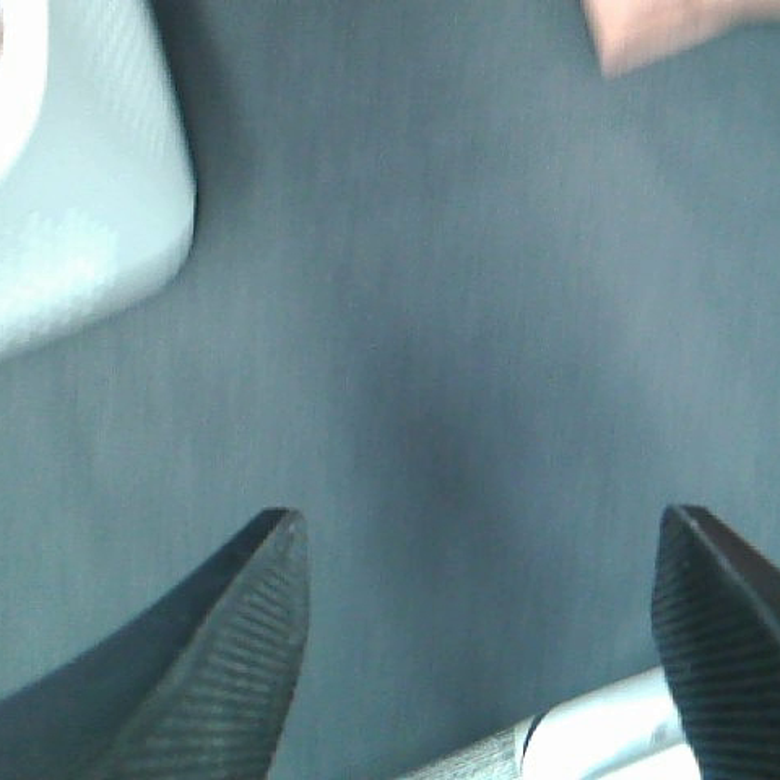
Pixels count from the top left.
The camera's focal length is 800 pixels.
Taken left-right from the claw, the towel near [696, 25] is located 12.3 centimeters right.
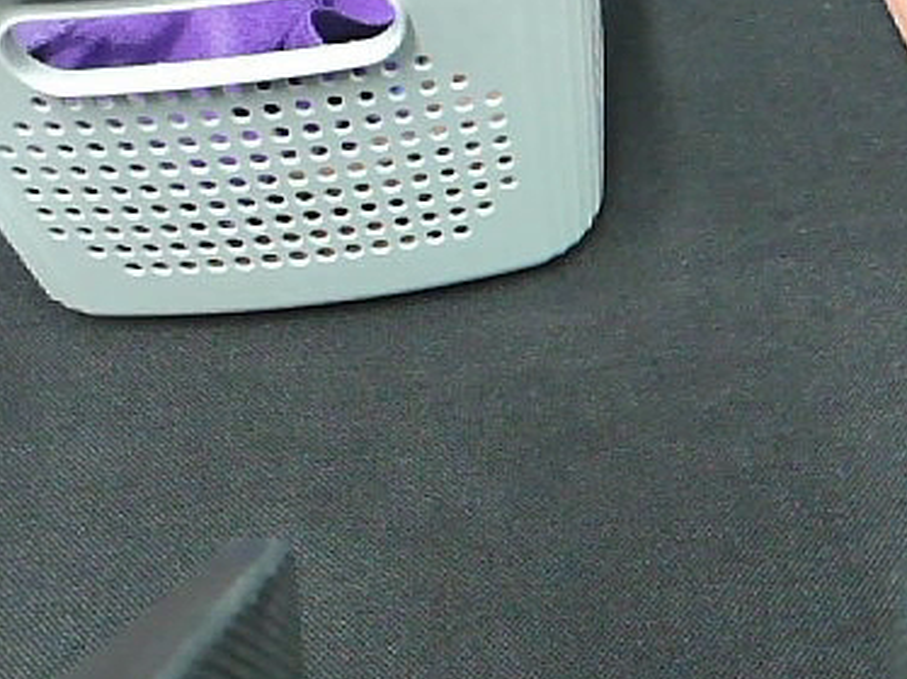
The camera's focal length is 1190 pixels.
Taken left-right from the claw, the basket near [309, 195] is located 9.8 centimeters left.
